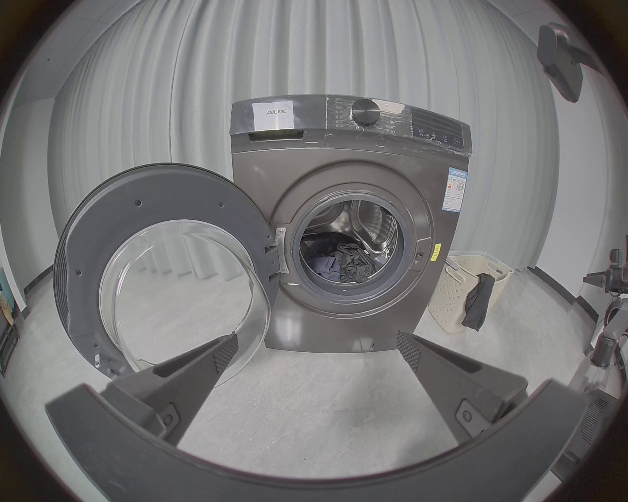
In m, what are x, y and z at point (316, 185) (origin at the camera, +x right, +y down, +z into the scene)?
(0.006, -0.147, 0.370)

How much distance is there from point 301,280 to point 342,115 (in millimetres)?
416

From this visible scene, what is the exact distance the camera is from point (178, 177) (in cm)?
19.0

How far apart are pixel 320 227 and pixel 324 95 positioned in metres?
0.482

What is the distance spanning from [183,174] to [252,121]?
0.200 metres

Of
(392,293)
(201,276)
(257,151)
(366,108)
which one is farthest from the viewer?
(201,276)

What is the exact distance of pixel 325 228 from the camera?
701 mm

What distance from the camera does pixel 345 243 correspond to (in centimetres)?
68.6

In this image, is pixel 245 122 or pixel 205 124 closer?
pixel 245 122

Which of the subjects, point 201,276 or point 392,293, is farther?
point 201,276

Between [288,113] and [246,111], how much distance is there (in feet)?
0.314

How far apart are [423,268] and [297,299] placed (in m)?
0.390

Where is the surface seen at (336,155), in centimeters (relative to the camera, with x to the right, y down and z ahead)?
(4.8, -20.1, 32.8)

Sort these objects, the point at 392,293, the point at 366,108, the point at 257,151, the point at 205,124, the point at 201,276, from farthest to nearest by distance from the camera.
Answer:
1. the point at 201,276
2. the point at 205,124
3. the point at 392,293
4. the point at 257,151
5. the point at 366,108

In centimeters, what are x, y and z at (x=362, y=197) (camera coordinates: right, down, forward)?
(11.0, -12.1, 37.0)

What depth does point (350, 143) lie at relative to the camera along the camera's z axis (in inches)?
12.40

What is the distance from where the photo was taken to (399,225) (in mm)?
404

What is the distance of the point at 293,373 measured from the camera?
0.553 meters

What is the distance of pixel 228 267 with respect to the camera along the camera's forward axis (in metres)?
1.027

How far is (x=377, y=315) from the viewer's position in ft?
1.704

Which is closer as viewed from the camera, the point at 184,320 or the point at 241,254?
the point at 241,254

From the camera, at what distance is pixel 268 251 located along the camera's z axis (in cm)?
37.5

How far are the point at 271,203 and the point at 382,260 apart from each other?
1.673 feet
